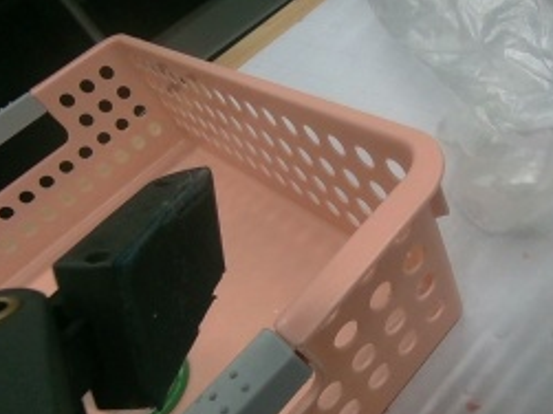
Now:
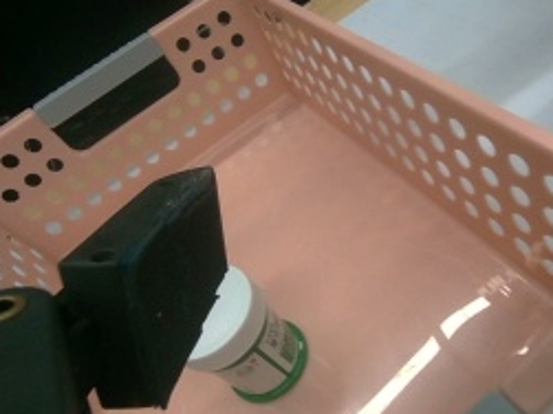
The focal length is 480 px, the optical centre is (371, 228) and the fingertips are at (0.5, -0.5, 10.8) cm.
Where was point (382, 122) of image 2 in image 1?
[263, 149]
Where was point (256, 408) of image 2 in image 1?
out of view
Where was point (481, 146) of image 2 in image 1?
[333, 147]
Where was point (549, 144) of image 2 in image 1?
[384, 128]
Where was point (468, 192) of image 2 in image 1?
[344, 202]
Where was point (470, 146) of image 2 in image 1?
[327, 150]
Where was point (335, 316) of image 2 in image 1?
[217, 333]
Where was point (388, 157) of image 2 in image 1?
[281, 186]
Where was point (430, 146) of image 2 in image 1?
[302, 161]
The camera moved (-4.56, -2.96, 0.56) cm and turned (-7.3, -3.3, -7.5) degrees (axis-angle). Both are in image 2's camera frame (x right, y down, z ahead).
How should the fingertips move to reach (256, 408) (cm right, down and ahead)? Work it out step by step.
Match in image 1: out of view, so can't triangulate
Depth: about 21.0 cm
Right of the camera = (x - centre x) * depth / focal length = (256 - 371) * 21.0 / 480 = -5.0 cm
Down from the camera = (y - centre y) * depth / focal length = (408 - 228) * 21.0 / 480 = 7.9 cm
Offset = (right, down, depth) - fingertips = (-5.0, 7.9, 21.0) - (0.5, -0.5, 10.8) = (-5.5, 8.4, 10.2) cm
Between the fingers? no
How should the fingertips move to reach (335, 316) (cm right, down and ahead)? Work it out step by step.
Match in image 1: (217, 333)
Lens distortion: small
Corrected for the turn = (217, 333) rotated by (7.3, 3.3, 7.5) degrees = (241, 251)
Disparity in x = 241 - 335 = -94 px
Pixels from centre = 241 - 371 = -130 px
Depth = (focal length * move right - pixels from centre * move ahead) / disparity = (480 * (-4.56) - (-130) * 0.56) / (-94) = (-2188.8 - (-72.8)) / (-94) = -2116 / (-94) = 22.5 cm
Right of the camera = (x - centre x) * depth / focal length = (335 - 371) * 22.5 / 480 = -1.7 cm
Down from the camera = (y - centre y) * depth / focal length = (316 - 228) * 22.5 / 480 = 4.1 cm
Offset = (right, down, depth) - fingertips = (-1.7, 4.1, 22.5) - (0.5, -0.5, 10.8) = (-2.2, 4.6, 11.7) cm
Between the fingers? no
